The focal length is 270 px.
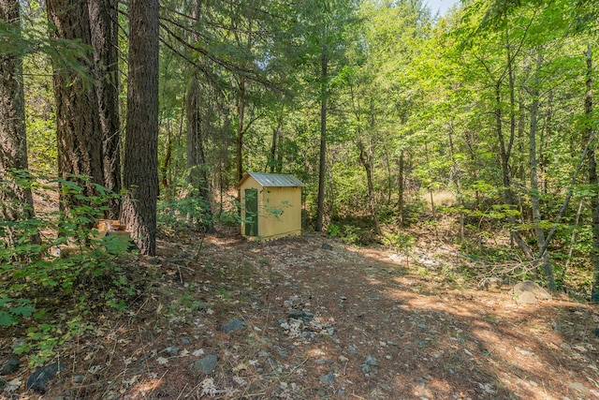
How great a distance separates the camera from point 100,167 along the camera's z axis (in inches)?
138

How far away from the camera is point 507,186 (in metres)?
5.71

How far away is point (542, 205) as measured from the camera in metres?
10.3

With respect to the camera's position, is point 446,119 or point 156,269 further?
point 446,119

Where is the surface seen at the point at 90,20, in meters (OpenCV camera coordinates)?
(-2.77, -2.38, 3.53)

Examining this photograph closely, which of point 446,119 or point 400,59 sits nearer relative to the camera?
point 446,119

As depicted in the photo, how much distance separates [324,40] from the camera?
858cm

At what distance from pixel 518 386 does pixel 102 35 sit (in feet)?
20.3

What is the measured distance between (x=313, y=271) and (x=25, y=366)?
4.74 meters

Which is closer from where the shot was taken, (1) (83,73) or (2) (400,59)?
(1) (83,73)

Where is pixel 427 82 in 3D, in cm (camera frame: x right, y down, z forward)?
(353, -323, 737)

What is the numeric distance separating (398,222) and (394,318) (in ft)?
35.4

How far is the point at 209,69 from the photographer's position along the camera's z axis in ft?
16.0

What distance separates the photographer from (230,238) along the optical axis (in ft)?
28.1

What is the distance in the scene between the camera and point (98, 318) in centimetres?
238

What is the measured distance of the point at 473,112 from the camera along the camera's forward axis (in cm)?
644

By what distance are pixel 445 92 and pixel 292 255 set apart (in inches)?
247

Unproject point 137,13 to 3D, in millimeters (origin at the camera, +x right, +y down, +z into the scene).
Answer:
(-2068, -2371, 3398)

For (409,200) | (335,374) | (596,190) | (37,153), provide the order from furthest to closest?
1. (409,200)
2. (37,153)
3. (596,190)
4. (335,374)

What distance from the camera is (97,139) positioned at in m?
3.43

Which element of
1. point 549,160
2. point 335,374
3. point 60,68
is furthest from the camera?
point 549,160

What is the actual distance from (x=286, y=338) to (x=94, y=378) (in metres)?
1.64

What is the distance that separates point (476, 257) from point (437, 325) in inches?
153
